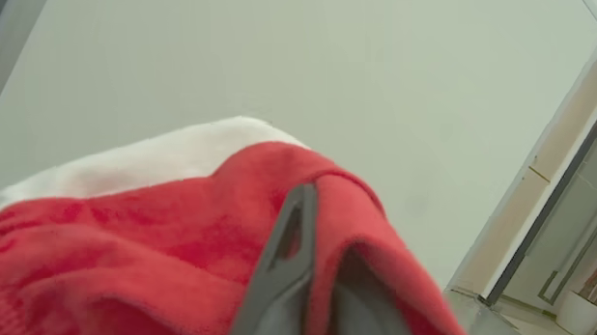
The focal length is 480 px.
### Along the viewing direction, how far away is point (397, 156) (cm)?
81.4 centimeters.

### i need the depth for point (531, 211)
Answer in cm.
346.0 centimeters.

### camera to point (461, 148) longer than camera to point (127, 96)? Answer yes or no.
Yes.

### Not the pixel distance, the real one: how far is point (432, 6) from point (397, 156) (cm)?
25.0 centimeters.

